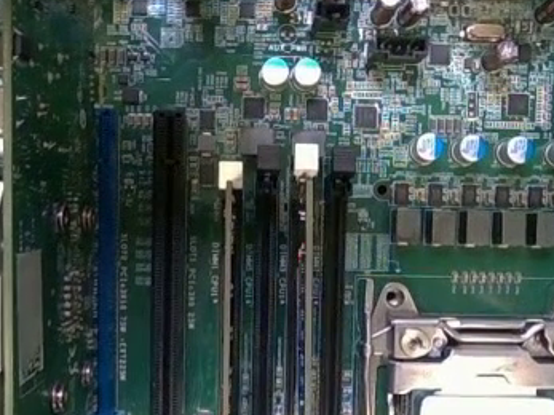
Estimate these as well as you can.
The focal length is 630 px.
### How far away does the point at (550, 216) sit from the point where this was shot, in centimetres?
19 centimetres, roughly.

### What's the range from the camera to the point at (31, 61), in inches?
Estimated at 5 inches.

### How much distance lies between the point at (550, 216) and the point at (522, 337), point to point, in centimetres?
Straight line: 4 centimetres.

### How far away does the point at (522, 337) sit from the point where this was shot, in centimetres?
19 centimetres.

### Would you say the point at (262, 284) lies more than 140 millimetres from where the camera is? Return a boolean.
true

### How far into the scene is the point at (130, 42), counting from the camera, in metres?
Around 0.19 metres.

